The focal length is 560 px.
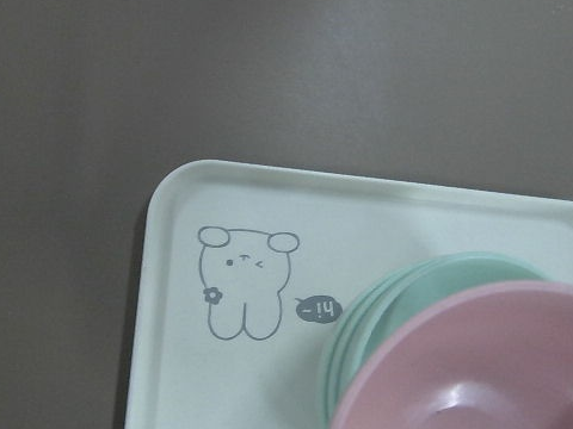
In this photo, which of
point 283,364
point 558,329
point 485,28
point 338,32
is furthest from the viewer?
point 485,28

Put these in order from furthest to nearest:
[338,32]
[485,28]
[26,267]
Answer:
1. [485,28]
2. [338,32]
3. [26,267]

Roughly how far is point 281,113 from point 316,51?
0.05 m

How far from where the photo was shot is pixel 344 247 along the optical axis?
0.33 metres

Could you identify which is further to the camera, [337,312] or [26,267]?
[337,312]

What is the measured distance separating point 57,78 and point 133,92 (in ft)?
0.14

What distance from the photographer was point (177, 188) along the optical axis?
1.019 ft

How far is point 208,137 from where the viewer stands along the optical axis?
0.33 meters

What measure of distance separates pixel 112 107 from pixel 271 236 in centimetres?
11.6

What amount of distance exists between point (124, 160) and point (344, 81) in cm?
14.7

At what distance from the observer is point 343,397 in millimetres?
180

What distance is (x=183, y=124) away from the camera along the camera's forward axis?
32.3 cm

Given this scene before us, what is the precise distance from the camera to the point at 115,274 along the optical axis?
0.30 m

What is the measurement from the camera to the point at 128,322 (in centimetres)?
29.3

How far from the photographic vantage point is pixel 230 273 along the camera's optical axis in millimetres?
311

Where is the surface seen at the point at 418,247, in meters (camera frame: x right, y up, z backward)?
(0.082, -0.020, -0.347)

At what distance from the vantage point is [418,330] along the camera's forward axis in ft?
0.64

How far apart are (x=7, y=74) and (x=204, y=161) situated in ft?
0.38

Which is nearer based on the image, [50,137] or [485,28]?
[50,137]

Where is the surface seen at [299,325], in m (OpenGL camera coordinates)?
(0.007, -0.064, -0.316)

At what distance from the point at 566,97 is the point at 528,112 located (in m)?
0.04

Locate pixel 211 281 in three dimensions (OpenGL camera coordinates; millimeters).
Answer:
(-41, -38, -308)

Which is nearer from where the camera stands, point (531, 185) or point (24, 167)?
point (24, 167)
